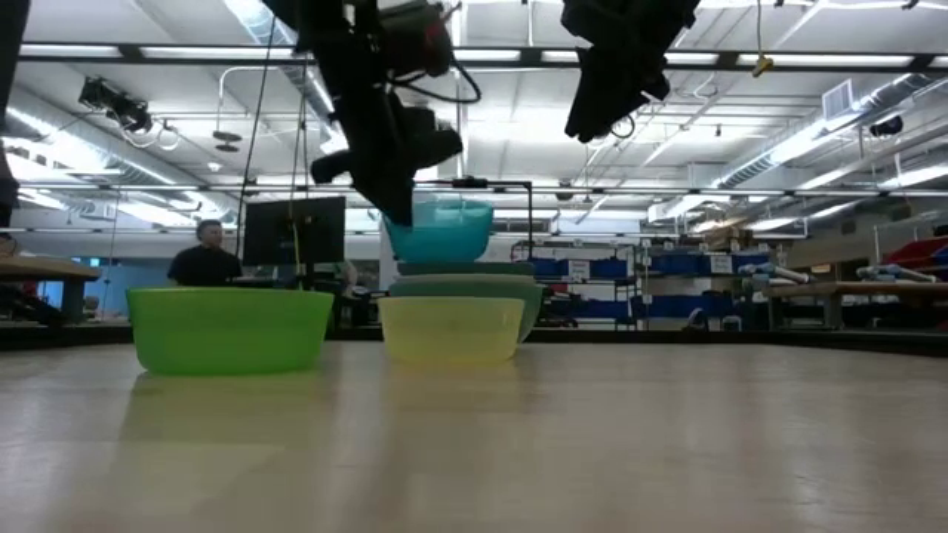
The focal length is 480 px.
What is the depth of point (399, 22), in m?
0.471
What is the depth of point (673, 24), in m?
0.428
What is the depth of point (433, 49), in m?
0.488
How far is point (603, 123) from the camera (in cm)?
49.7
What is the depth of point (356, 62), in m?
0.459
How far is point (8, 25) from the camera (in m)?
0.406
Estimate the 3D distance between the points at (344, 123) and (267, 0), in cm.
14.0
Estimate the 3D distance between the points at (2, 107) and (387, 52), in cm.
33.2
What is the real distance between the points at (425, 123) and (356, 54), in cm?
10.7
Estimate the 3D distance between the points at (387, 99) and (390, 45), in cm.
5.1
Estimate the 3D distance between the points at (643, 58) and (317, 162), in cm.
36.0
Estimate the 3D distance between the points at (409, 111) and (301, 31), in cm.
12.6
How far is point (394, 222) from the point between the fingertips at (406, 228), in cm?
1.6
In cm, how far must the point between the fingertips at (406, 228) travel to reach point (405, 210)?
2.6
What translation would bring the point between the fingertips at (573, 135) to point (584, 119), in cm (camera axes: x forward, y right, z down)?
-3.2, 0.3, -0.7
